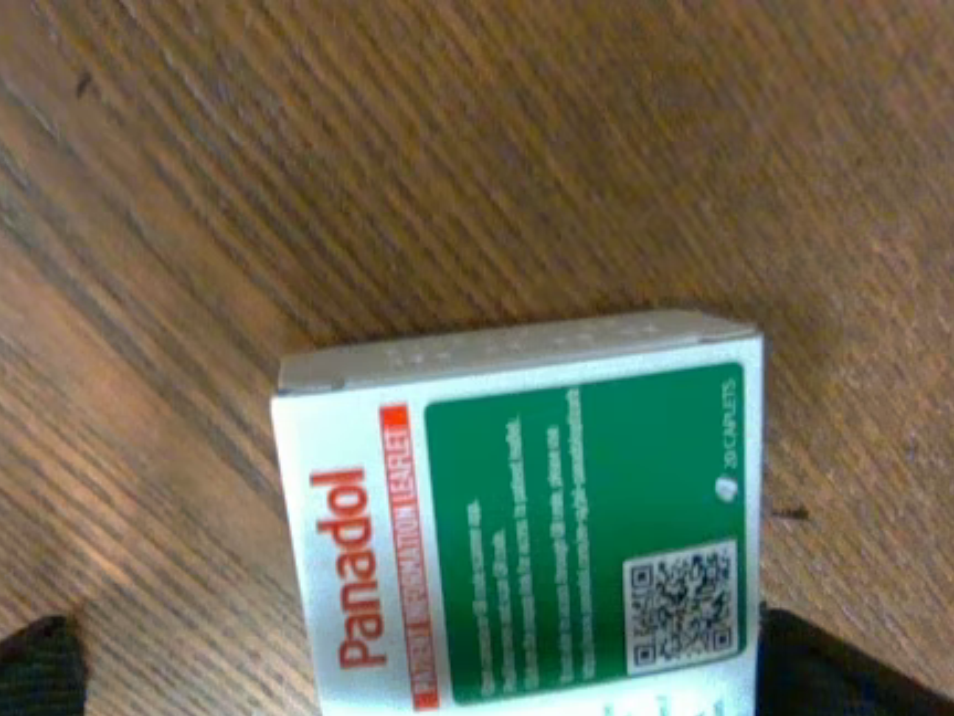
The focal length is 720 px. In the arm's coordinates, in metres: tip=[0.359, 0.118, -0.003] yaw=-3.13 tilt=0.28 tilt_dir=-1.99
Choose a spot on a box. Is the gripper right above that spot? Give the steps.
Box: at (520, 462)
Going straight down, the gripper lands at: (416, 654)
Error right in the picture ≈ 0.007 m
Error up in the picture ≈ 0.032 m
Picture right, in the arm's axes = (cos(yaw), sin(yaw)) = (cos(-3.13), sin(-3.13)) = (-1.000, -0.012)
Picture up, in the arm's axes = (-sin(yaw), cos(yaw)) = (0.012, -1.000)
Move = error right × picture right + error up × picture up = 0.007 × (-1.000, -0.012) + 0.032 × (0.012, -1.000) = (-0.007, -0.032) m
Target = tip + move = (0.359, 0.118) + (-0.007, -0.032) = (0.352, 0.086) m
Distance to move = √((-0.007)² + (-0.032)²) = 0.033 m
Lined up (within 0.02 m)? 0.033 ≥ 0.02, so no
